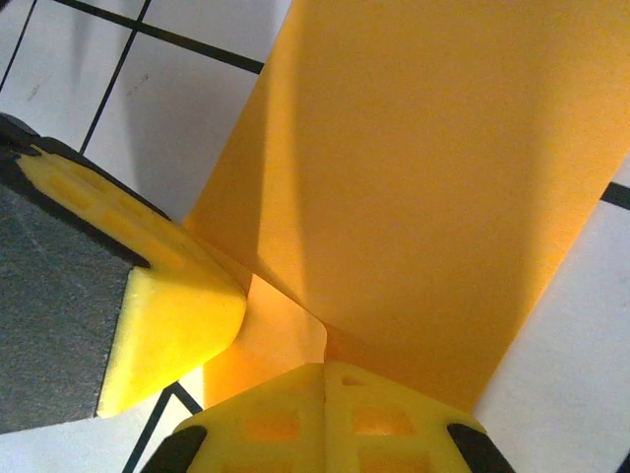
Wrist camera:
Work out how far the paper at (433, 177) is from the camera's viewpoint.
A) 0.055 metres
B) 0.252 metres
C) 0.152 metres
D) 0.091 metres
D
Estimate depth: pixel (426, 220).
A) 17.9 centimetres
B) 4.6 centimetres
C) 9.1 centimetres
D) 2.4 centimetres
C
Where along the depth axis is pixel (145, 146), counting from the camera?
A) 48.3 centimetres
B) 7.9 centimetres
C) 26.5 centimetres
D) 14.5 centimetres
D
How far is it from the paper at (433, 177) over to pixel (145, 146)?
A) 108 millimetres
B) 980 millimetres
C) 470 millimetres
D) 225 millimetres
A
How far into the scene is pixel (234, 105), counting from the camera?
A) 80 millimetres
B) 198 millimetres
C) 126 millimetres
C
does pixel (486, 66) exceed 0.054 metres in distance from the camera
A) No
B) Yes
B
